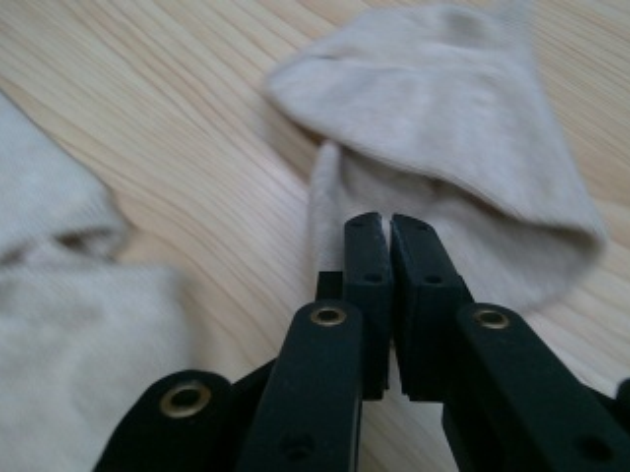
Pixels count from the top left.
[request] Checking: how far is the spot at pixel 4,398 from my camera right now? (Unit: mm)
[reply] 92 millimetres.
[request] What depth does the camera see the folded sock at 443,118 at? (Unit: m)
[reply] 0.116 metres.
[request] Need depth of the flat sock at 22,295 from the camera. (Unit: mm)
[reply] 96 millimetres.
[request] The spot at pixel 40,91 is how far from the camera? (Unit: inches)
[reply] 5.5 inches.
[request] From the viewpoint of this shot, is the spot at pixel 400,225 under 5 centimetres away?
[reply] No.
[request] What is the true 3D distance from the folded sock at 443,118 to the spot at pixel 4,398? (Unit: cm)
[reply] 12.1 centimetres.
